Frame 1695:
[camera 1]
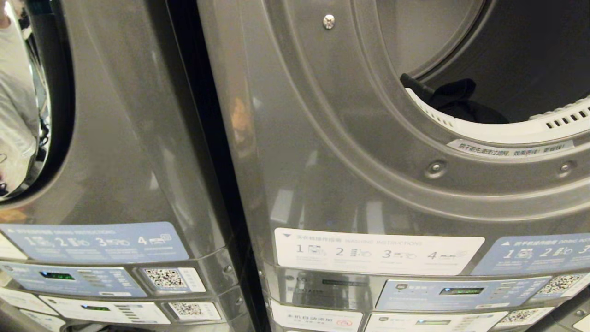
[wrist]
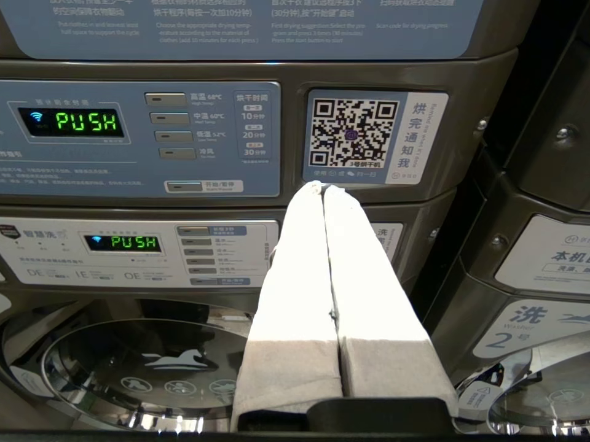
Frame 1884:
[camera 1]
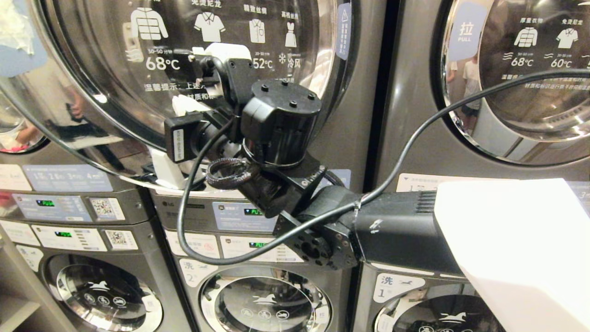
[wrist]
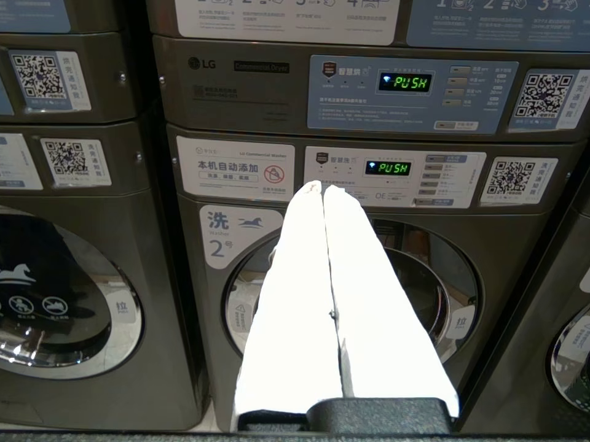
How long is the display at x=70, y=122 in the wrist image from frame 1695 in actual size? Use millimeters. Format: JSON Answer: {"answer_mm": 71}
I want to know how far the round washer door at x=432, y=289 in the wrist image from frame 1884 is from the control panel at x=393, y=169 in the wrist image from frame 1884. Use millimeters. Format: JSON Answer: {"answer_mm": 307}
